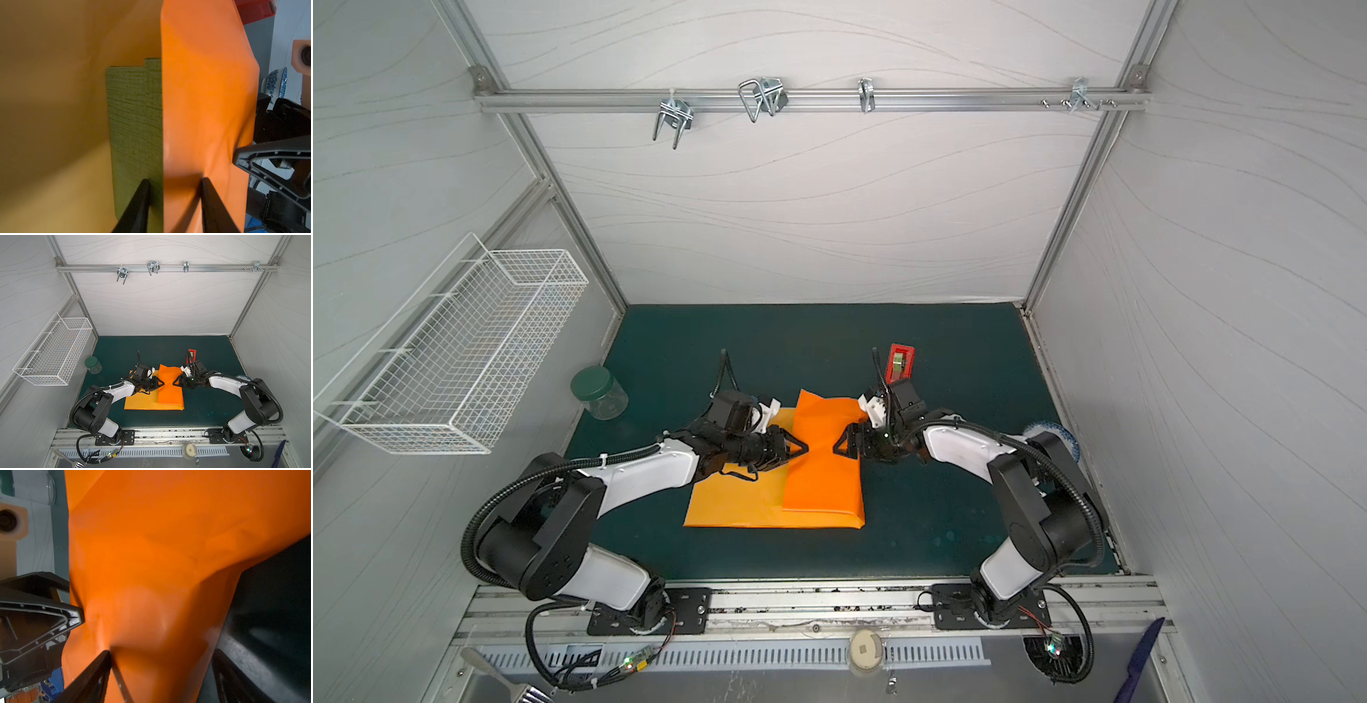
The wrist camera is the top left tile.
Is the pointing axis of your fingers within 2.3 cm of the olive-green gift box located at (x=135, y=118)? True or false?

False

